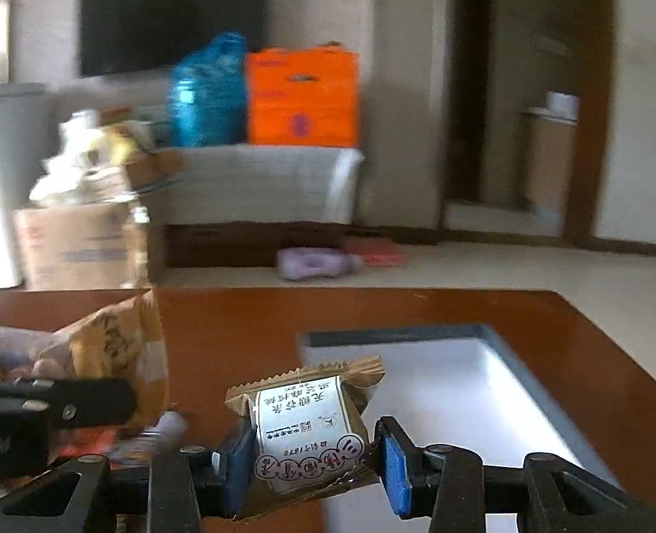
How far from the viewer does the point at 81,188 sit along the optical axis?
57.66 inches

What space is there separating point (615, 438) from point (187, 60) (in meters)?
1.993

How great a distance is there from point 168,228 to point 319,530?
1.777 m

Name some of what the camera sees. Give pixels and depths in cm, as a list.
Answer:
- white label [306,429]: 12.1 cm
- grey tray [440,377]: 40.8 cm

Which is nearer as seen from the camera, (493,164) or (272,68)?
(272,68)

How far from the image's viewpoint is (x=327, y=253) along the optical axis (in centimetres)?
188.5

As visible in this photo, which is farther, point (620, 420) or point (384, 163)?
point (384, 163)

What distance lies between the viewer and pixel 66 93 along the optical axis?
1.975 meters

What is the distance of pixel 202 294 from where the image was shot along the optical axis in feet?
1.905

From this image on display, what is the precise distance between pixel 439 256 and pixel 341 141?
776 mm

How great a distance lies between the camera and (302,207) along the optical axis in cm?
189.1

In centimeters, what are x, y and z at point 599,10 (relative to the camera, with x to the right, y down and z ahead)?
(161.0, -157.3, 209.3)

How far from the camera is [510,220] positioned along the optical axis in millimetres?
3042

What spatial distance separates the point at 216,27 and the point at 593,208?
2274mm

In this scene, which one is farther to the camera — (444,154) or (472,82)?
(472,82)

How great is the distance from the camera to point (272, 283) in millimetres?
1814

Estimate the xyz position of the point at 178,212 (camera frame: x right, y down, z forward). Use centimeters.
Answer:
(-62.0, -23.5, 185.4)

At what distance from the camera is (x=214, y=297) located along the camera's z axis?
57.1cm
